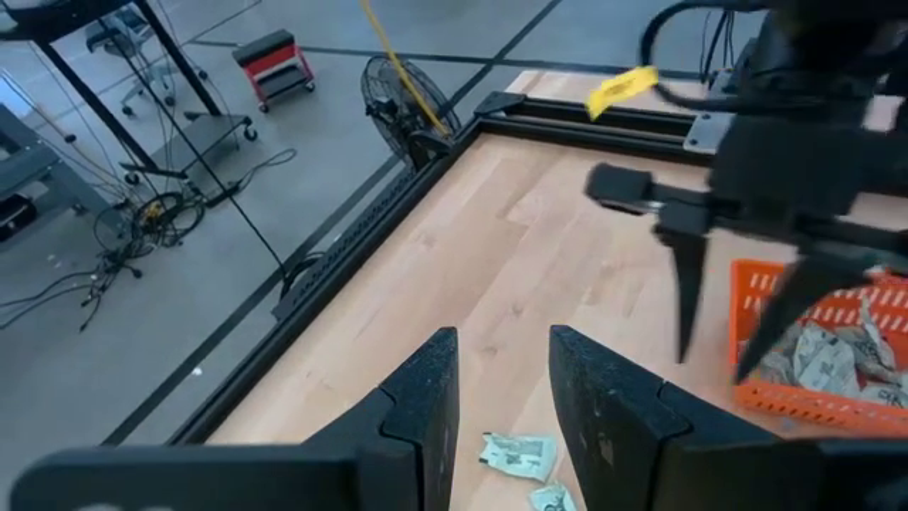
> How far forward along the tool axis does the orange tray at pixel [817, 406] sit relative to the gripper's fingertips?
~15 cm.
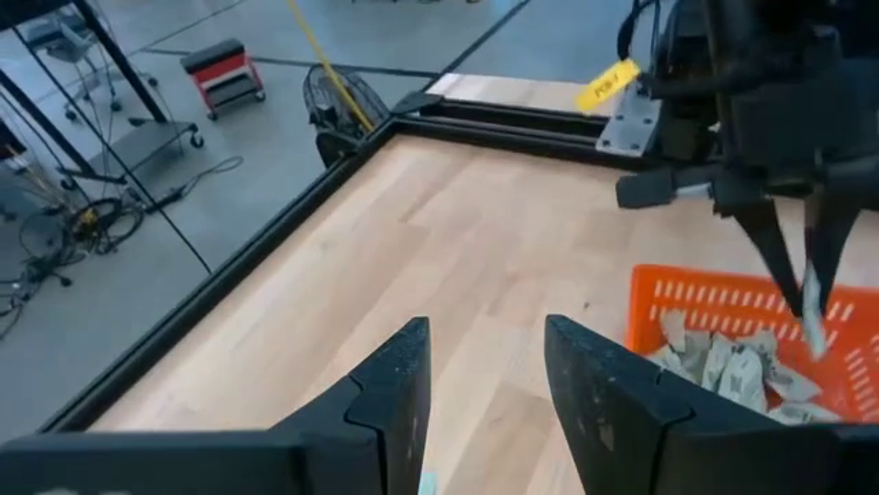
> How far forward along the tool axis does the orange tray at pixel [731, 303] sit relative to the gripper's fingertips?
~18 cm.
